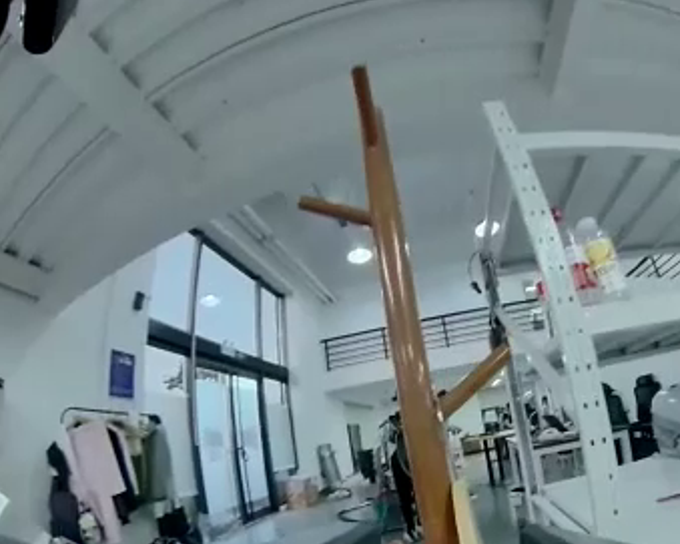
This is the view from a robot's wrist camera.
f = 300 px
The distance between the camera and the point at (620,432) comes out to 127 cm.
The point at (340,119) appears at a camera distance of 153 cm.
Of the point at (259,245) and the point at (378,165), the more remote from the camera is the point at (259,245).
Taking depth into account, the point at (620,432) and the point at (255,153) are 287 cm apart.
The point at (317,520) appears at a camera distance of 323 cm.
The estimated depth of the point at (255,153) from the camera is 168 cm.
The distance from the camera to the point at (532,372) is 83 cm.
